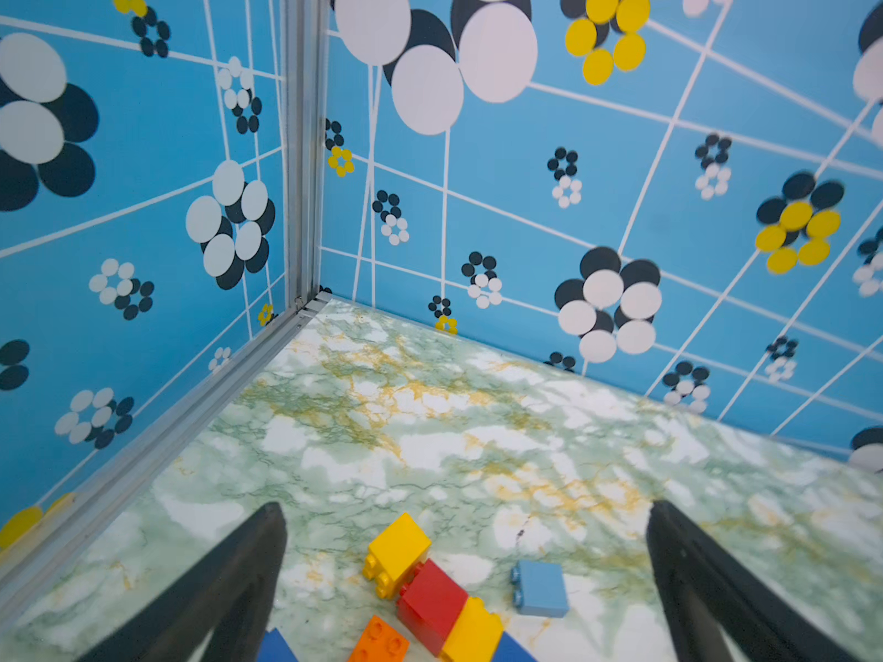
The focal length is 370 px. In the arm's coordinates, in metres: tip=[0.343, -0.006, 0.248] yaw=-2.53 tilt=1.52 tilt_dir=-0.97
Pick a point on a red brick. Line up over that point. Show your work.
Red brick: pixel (432, 595)
Where the gripper would land: below the picture
Error right in the picture ≈ 0.028 m
Error up in the picture ≈ 0.079 m
Picture right, in the arm's axes = (cos(yaw), sin(yaw)) = (cos(-2.53), sin(-2.53)) = (-0.819, -0.574)
Picture up, in the arm's axes = (-sin(yaw), cos(yaw)) = (0.574, -0.819)
Move = error right × picture right + error up × picture up = 0.028 × (-0.819, -0.574) + 0.079 × (0.574, -0.819) = (0.022, -0.081) m
New position = tip + move = (0.343, -0.006) + (0.022, -0.081) = (0.365, -0.087) m
Length of the move = √(0.022² + (-0.081)²) = 0.084 m
Lined up before moving (within 0.02 m)? 0.084 ≥ 0.02, so no
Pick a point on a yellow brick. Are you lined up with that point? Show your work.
Yellow brick: pixel (399, 550)
Where the gripper would land: below the picture
Error right in the picture ≈ 0.000 m
Error up in the picture ≈ 0.105 m
Picture right, in the arm's axes = (cos(yaw), sin(yaw)) = (cos(-2.53), sin(-2.53)) = (-0.819, -0.574)
Picture up, in the arm's axes = (-sin(yaw), cos(yaw)) = (0.574, -0.819)
Move = error right × picture right + error up × picture up = 0.000 × (-0.819, -0.574) + 0.105 × (0.574, -0.819) = (0.060, -0.086) m
New position = tip + move = (0.343, -0.006) + (0.060, -0.086) = (0.403, -0.092) m
Length of the move = √(0.060² + (-0.086)²) = 0.105 m
Lined up (within 0.02 m)? 0.105 ≥ 0.02, so no
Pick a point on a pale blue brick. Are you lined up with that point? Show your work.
Pale blue brick: pixel (540, 587)
Where the gripper would land: below the picture
Error right in the picture ≈ 0.119 m
Error up in the picture ≈ 0.100 m
Picture right, in the arm's axes = (cos(yaw), sin(yaw)) = (cos(-2.53), sin(-2.53)) = (-0.819, -0.574)
Picture up, in the arm's axes = (-sin(yaw), cos(yaw)) = (0.574, -0.819)
Move = error right × picture right + error up × picture up = 0.119 × (-0.819, -0.574) + 0.100 × (0.574, -0.819) = (-0.040, -0.150) m
New position = tip + move = (0.343, -0.006) + (-0.040, -0.150) = (0.303, -0.156) m
Length of the move = √((-0.040)² + (-0.150)²) = 0.155 m
Lined up (within 0.02 m)? 0.155 ≥ 0.02, so no
